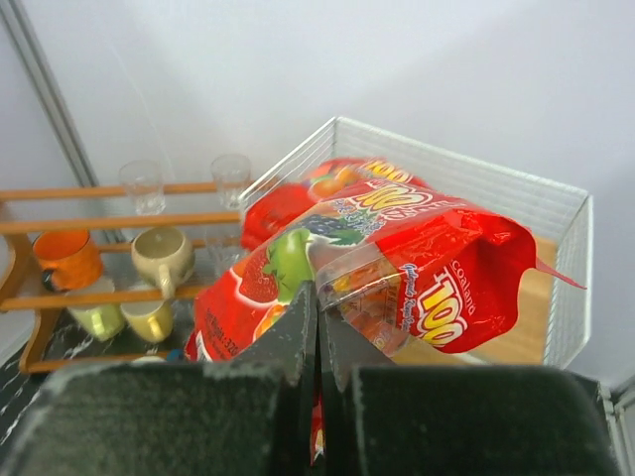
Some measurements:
**Question:** I want to know how far the white wall at pixel <397, 68> is from the camera. I need it in centimetres. Leave out the unit.
**Answer:** 51.0

**Question:** how far away is the spot at <190, 238> from the camera in this shot
I need it in centimetres. Leave out the unit.
**Answer:** 71.0

**Question:** For the red glossy plastic candy bag at pixel <418, 268> and the spot at <384, 122>, whose distance to the camera is larger?
**Answer:** spot at <384, 122>

**Question:** How much distance separates the camera from the spot at <388, 220> in centimetres? Leave out the unit.
**Answer:** 14.9

**Question:** What distance separates the spot at <399, 92> from the camera in centimetres? Leave out the unit.
**Answer:** 53.0

**Question:** Estimate the distance that separates the white wall at pixel <397, 68> and the red glossy plastic candy bag at pixel <418, 268>. I need it in centimetres. Leave out the unit.
**Answer:** 44.7

